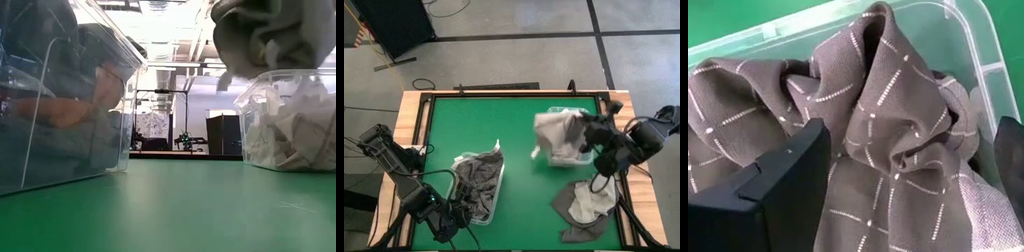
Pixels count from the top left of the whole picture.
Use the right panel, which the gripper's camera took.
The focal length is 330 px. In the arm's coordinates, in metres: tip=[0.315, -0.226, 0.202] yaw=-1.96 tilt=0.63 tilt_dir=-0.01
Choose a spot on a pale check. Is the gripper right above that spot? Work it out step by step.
Pale check: pixel (888, 105)
Going straight down, the gripper lands at: (936, 144)
Gap right in the picture ≈ -0.018 m
Gap up in the picture ≈ 0.017 m
Picture right, in the arm's axes = (cos(yaw), sin(yaw)) = (cos(-1.96), sin(-1.96)) = (-0.379, -0.925)
Picture up, in the arm's axes = (-sin(yaw), cos(yaw)) = (0.925, -0.379)
Move = gap right * picture right + gap up * picture up = -0.018 * (-0.379, -0.925) + 0.017 * (0.925, -0.379) = (0.023, 0.010) m
Goal = tip + move = (0.315, -0.226) + (0.023, 0.010) = (0.338, -0.216) m
Distance to move = sqrt(0.023^2 + 0.010^2) = 0.025 m
Lined up (within 0.02 m)? 0.025 >= 0.02, so no
